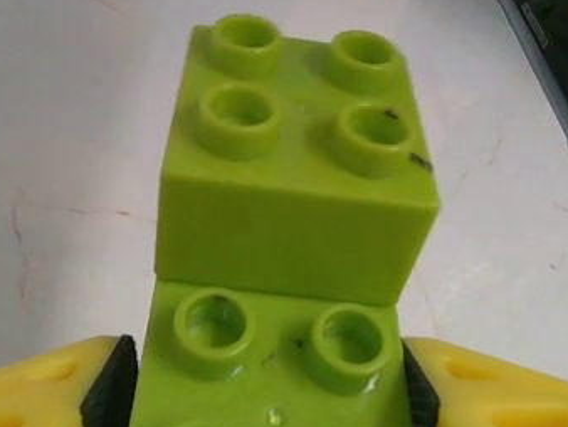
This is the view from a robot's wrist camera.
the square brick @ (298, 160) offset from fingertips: Right by 0.4 cm, then up by 3.4 cm, then forward by 0.0 cm.
